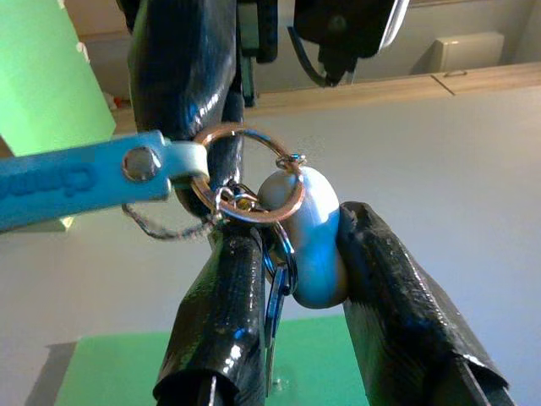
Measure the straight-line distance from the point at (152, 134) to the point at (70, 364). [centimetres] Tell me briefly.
Approximately 56.8 centimetres.

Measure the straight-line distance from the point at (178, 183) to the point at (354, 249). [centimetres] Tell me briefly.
Approximately 4.2 centimetres.

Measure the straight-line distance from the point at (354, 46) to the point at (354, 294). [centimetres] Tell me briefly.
Approximately 11.4 centimetres.

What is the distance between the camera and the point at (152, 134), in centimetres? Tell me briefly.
About 6.9 centimetres.

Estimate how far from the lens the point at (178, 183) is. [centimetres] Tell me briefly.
Maybe 7.5 centimetres.

